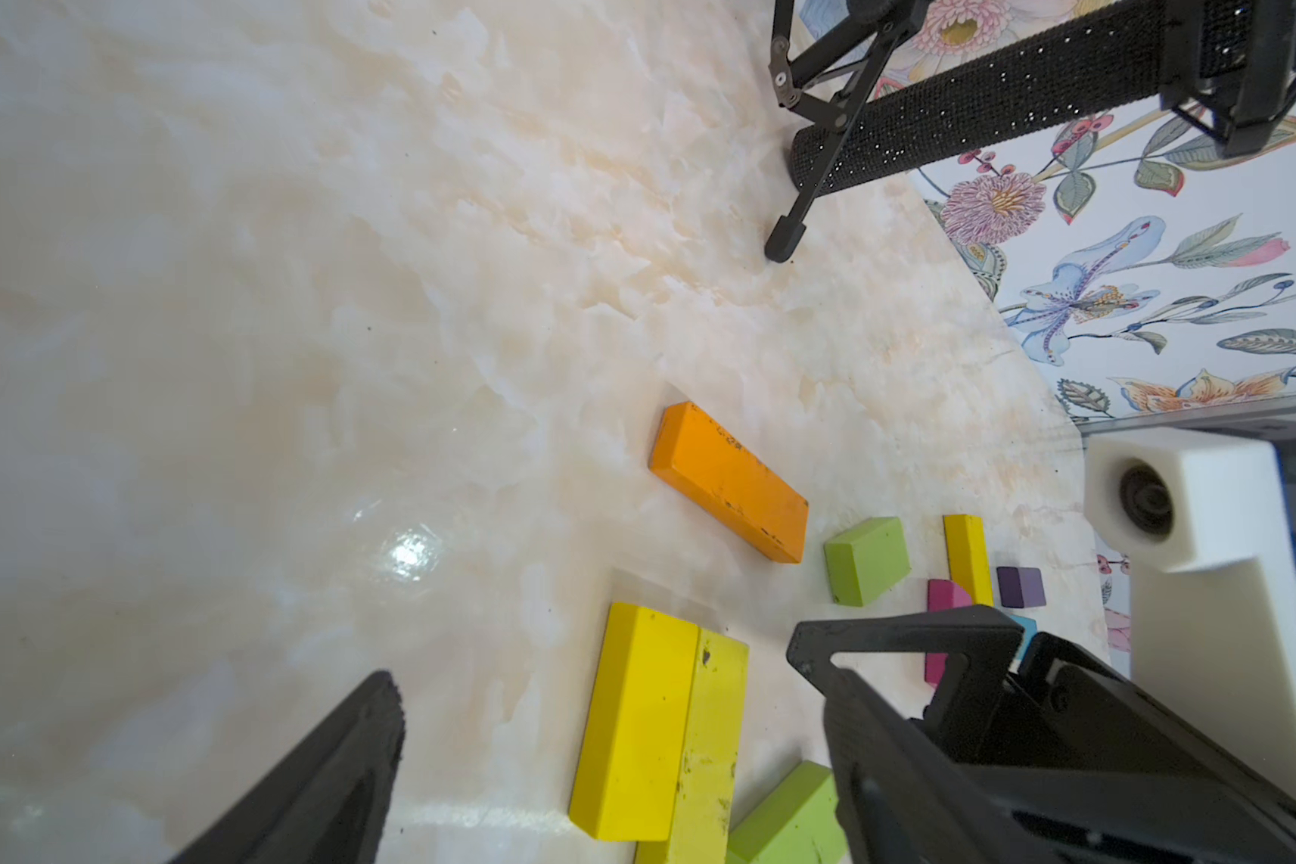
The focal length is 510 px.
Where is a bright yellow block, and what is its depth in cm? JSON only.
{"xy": [625, 785], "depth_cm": 15.1}
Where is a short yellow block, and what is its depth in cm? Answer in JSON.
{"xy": [706, 778], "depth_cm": 17.1}
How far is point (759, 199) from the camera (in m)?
0.28
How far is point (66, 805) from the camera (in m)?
0.09
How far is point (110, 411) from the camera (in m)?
0.11
